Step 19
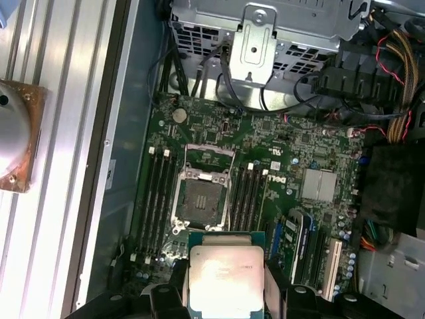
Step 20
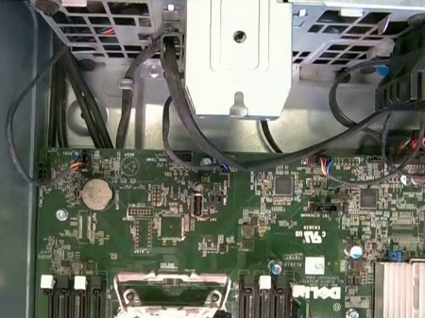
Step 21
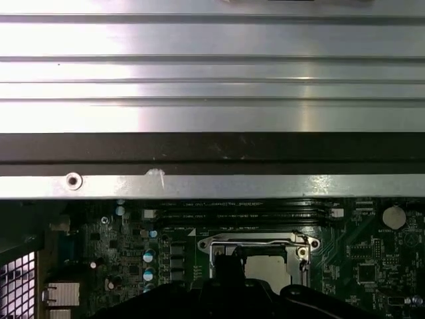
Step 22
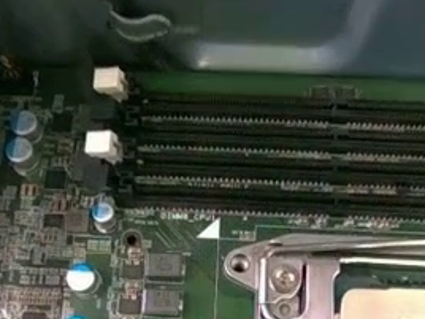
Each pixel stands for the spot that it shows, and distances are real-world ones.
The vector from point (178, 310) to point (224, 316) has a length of 0.5 inches.
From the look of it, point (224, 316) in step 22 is 7.0 inches from the camera.
